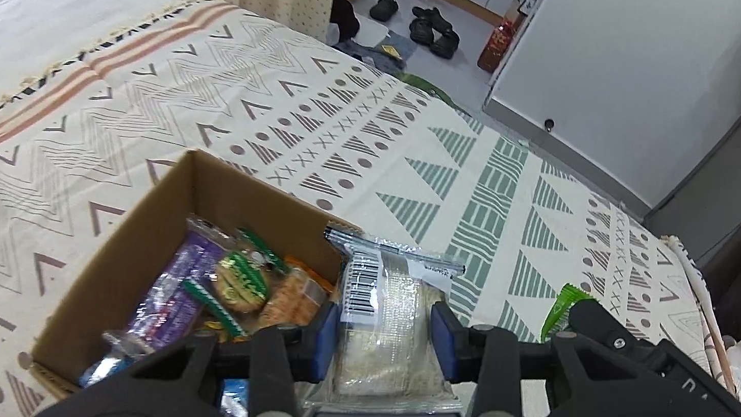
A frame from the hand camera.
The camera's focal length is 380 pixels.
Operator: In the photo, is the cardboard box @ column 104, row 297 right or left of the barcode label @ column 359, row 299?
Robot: left
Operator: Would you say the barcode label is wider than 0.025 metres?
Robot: no
